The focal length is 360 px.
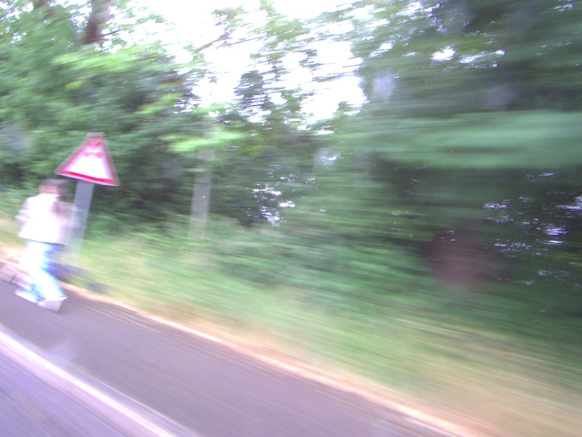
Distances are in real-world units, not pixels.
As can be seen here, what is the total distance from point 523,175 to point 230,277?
5204 mm

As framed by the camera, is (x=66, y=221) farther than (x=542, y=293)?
Yes

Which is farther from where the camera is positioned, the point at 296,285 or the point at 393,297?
the point at 296,285

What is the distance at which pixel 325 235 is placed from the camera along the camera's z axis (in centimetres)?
585

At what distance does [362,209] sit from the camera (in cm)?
557

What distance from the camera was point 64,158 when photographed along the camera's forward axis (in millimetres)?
7760

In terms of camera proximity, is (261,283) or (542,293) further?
(261,283)

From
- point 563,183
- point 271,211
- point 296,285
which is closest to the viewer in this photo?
point 563,183

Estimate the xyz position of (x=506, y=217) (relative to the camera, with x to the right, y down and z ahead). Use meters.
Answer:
(2.45, -0.01, 4.13)

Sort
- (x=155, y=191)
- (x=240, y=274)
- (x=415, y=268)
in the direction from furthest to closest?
(x=155, y=191) → (x=240, y=274) → (x=415, y=268)

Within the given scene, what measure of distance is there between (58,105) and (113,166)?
1.79 meters

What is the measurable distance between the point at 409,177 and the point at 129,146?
575 cm

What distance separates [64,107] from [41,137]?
0.80 meters

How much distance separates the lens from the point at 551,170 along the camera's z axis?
2.65 metres

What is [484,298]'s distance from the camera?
458 cm

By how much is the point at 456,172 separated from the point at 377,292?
2.32 meters

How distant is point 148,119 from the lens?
309 inches

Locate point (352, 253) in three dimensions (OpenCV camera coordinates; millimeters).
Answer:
(997, 544, 5814)

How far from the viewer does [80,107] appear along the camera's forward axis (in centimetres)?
911

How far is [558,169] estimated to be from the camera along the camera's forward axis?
264cm

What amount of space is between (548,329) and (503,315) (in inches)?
25.4

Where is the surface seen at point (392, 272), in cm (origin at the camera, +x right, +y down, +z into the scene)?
(140, 72, 496)

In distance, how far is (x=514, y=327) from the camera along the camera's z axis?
161 inches
